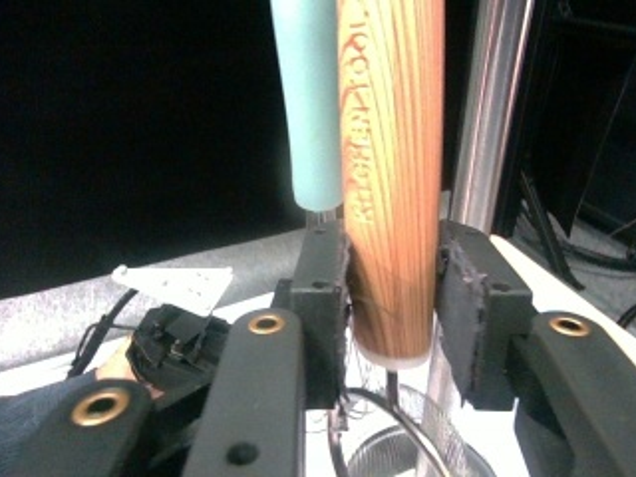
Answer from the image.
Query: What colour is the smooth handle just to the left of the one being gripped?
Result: Pale blue-green
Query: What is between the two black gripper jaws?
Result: A wood-grain handle
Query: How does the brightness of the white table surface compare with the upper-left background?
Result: The table surface is very bright and washed out, while the upper-left background is nearly black.
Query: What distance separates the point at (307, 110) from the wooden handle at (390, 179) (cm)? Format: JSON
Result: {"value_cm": 6}
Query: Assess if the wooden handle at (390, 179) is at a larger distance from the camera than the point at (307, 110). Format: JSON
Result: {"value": false}
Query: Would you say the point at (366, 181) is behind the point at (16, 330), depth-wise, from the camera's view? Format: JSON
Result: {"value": false}
